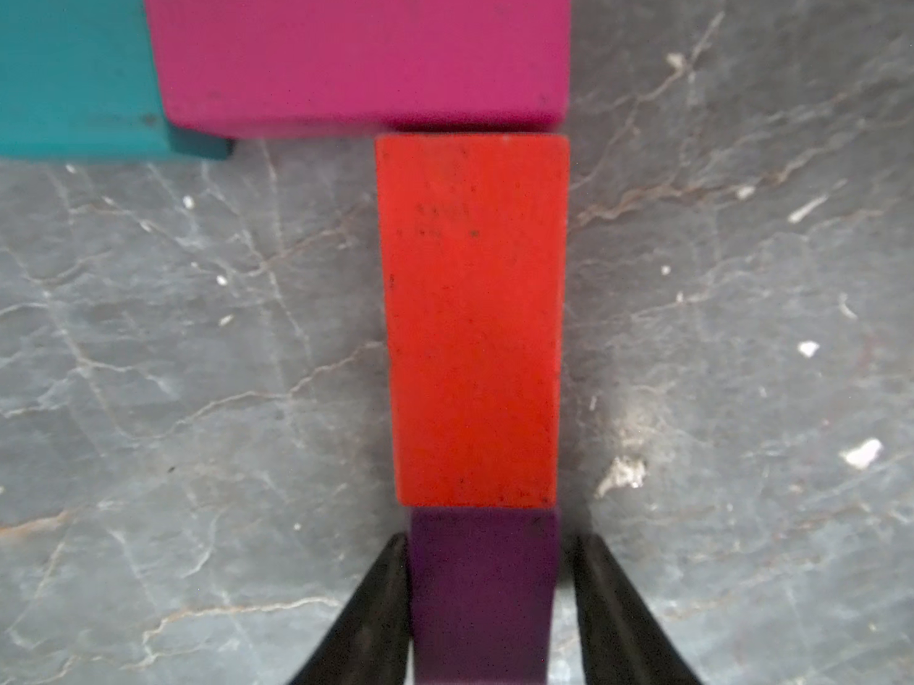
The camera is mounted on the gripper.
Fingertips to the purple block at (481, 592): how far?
Roughly 15 mm.
